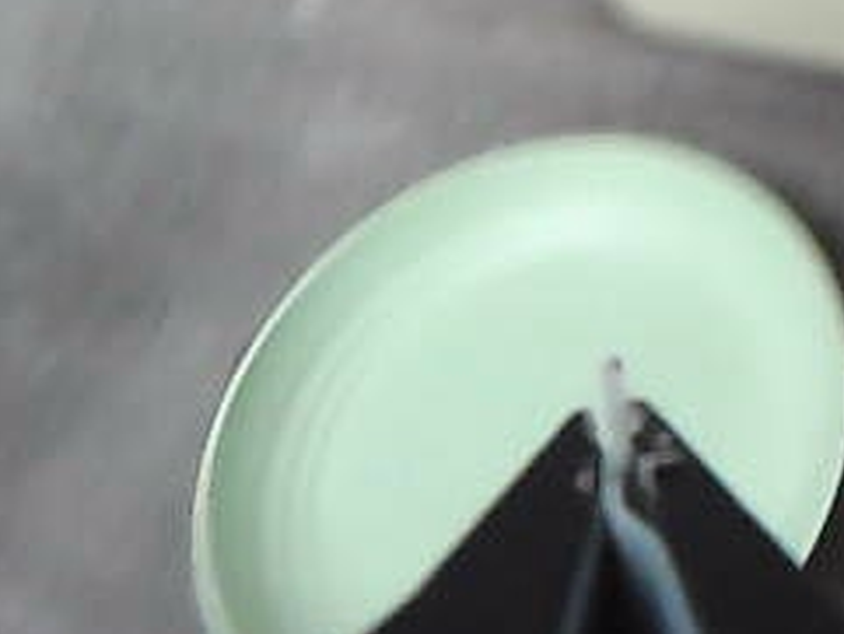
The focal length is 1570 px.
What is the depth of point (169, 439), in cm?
51.8
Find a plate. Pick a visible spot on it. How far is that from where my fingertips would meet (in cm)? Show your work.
Where the fingertips would meet: pixel (615, 450), depth: about 13.4 cm
Plate: pixel (404, 380), depth: about 49.0 cm
Ahead = object depth - fingertip depth = 49.0 - 13.4 = 35.6 cm
Right of the fingertips: about -6.6 cm
Down from the fingertips: about 4.7 cm
Straight-line distance = sqrt(ahead^2 + right^2 + down^2) = sqrt(35.6^2 + (-6.6)^2 + 4.7^2) = 36.5 cm
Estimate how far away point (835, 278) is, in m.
0.46
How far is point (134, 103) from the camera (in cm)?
62.8
